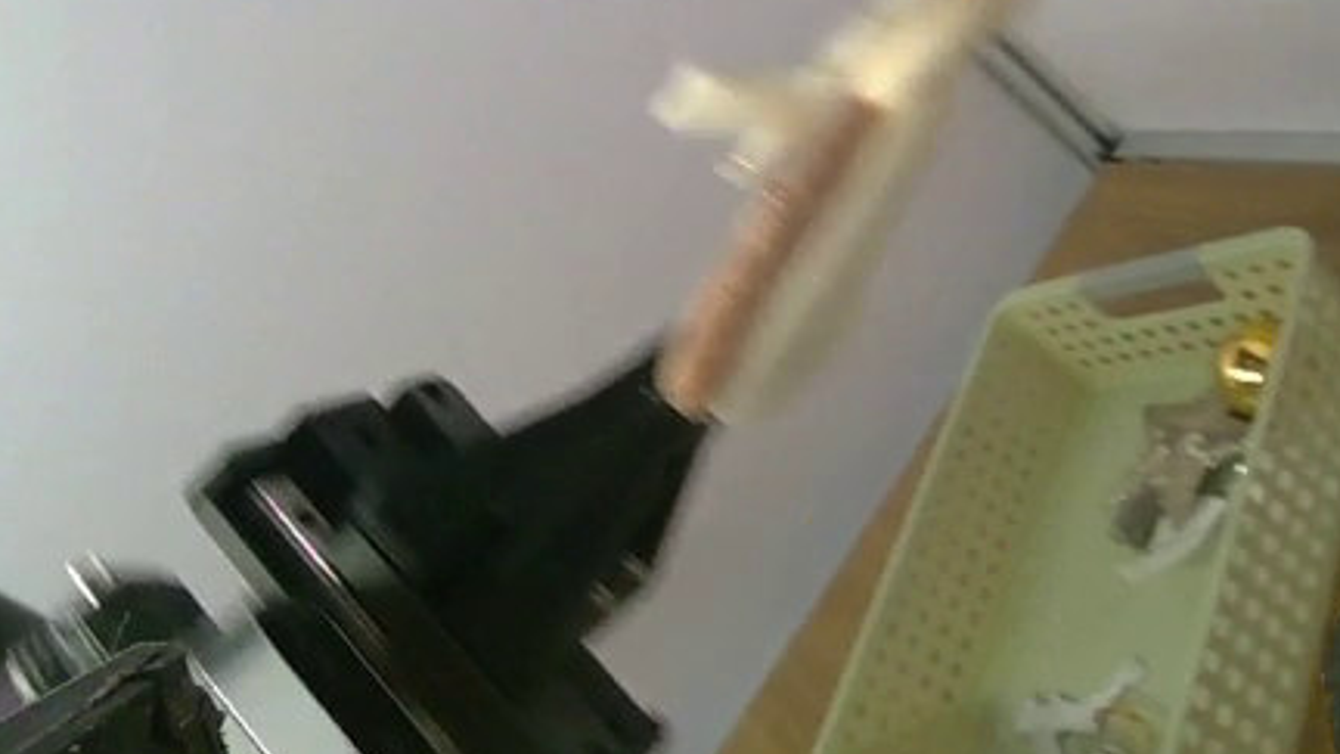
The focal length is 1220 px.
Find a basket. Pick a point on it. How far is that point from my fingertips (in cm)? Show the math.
Where the fingertips would meet: at (774, 698), depth ~ 9.6 cm
Basket: at (1000, 603), depth ~ 66.5 cm
Ahead = object depth - fingertip depth = 66.5 - 9.6 = 56.9 cm
Right of the fingertips ~ 12.7 cm
Down from the fingertips ~ 14.4 cm
Total distance = sqrt(ahead**2 + right**2 + down**2) = sqrt(56.9**2 + 12.7**2 + 14.4**2) = 60.1 cm
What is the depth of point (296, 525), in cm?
22.9
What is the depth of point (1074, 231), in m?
0.85
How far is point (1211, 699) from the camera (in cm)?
45.9
